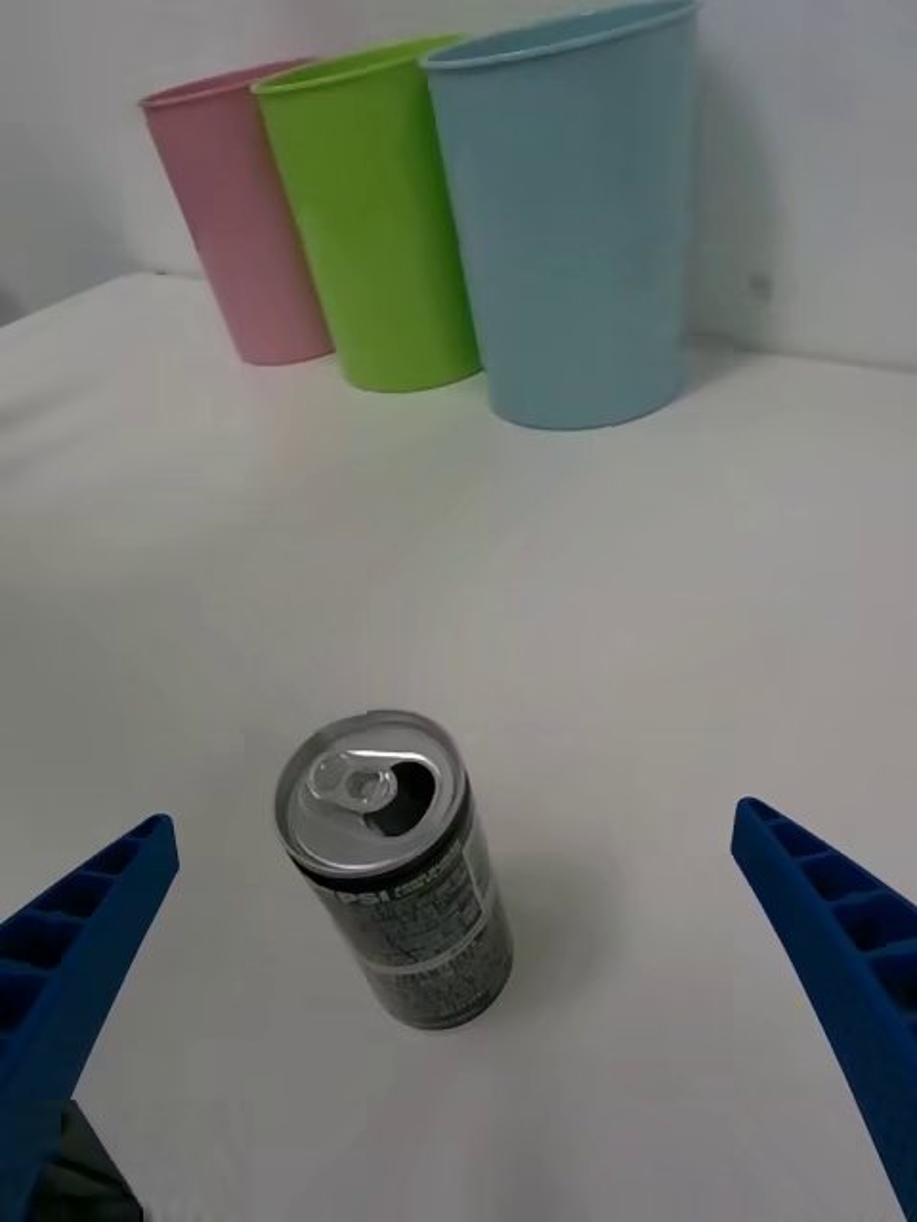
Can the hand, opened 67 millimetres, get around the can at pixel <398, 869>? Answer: yes
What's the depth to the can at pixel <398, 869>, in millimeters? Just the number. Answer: 181
